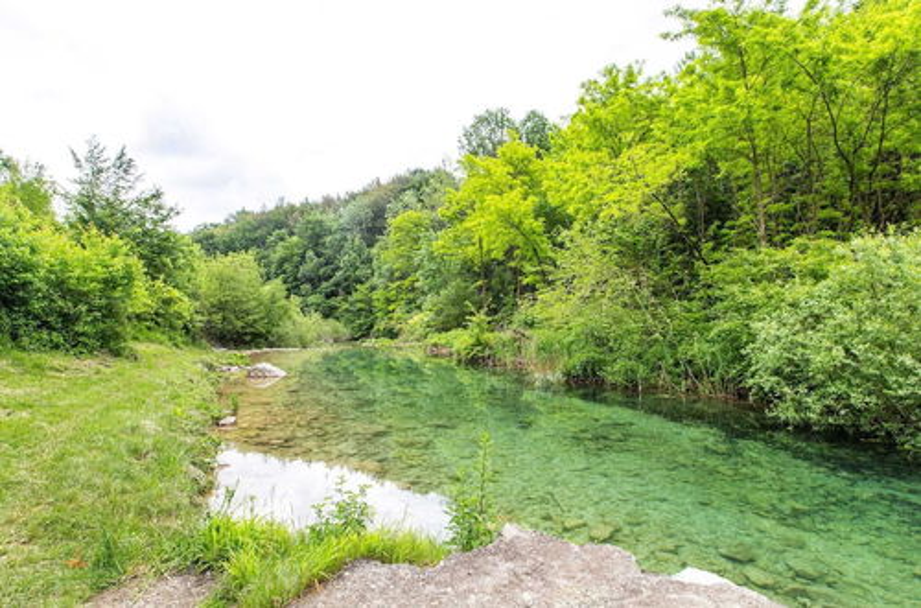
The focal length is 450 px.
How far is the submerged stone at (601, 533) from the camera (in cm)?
555.9
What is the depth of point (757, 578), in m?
4.52
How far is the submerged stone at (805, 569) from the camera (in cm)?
465.6
